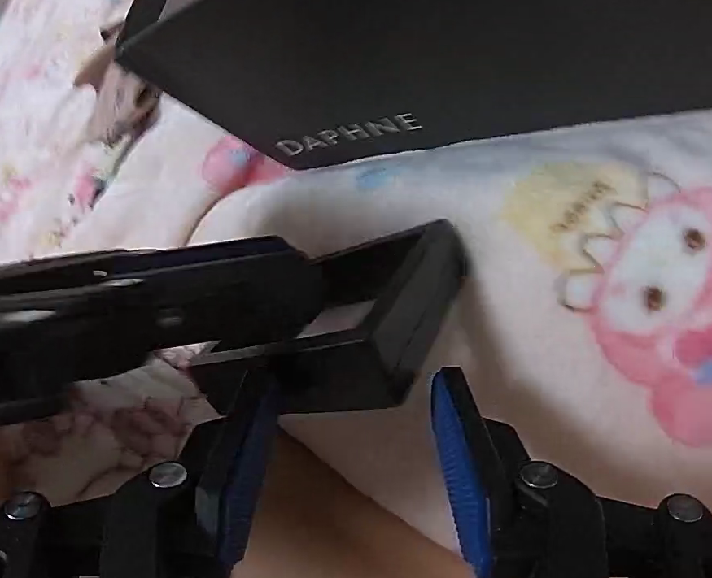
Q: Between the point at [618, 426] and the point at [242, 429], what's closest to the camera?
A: The point at [242, 429].
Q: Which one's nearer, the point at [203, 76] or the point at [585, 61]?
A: The point at [585, 61].
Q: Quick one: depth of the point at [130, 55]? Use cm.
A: Approximately 16cm.
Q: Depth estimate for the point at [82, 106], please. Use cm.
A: Approximately 40cm.
